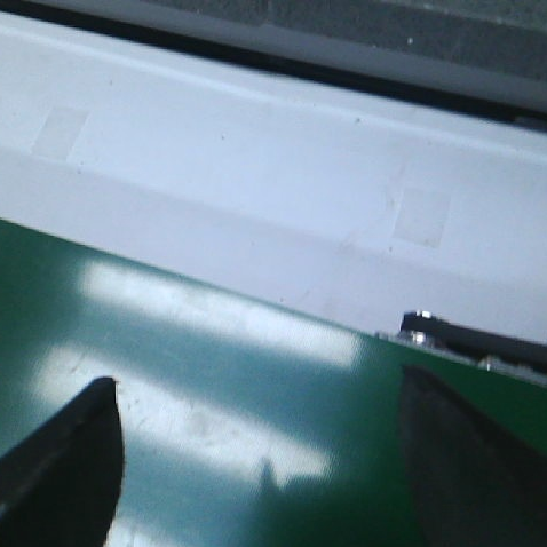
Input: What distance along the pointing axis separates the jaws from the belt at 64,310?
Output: 17.1 cm.
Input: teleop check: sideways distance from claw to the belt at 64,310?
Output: Left 10.5 cm.
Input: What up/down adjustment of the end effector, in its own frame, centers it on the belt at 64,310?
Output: Down 5.8 cm.
